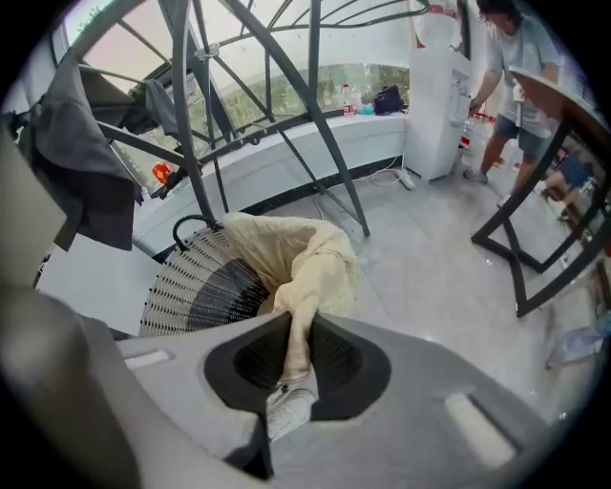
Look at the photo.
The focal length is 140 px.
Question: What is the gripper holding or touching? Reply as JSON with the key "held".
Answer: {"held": "pale yellow cloth"}

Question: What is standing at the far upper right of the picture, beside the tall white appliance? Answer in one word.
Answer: Person

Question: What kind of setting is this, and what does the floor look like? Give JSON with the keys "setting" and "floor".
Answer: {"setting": "indoor room with large windows", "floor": "shiny grey"}

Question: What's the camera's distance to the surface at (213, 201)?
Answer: Approximately 76.9 centimeters.

